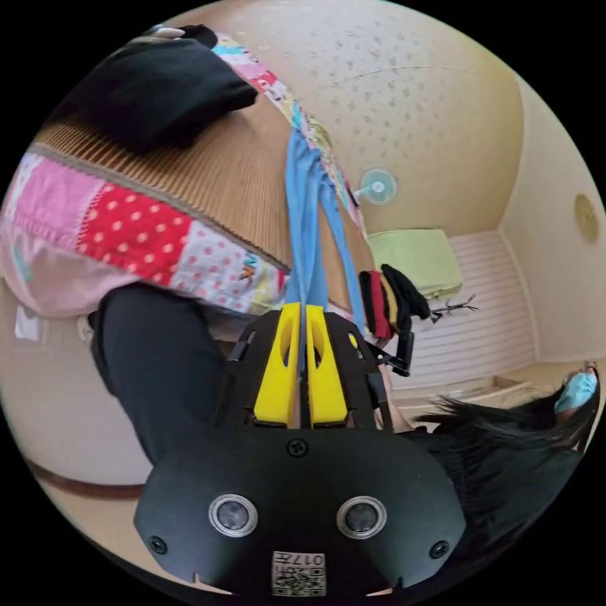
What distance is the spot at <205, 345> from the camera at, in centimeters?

~20.0 cm

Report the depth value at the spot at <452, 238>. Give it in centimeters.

~221.8 cm

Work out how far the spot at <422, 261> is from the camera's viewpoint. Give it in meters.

~2.083 m

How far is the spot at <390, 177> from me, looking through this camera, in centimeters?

~125.5 cm

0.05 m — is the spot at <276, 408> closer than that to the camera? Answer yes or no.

no

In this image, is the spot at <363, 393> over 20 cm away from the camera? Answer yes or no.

no

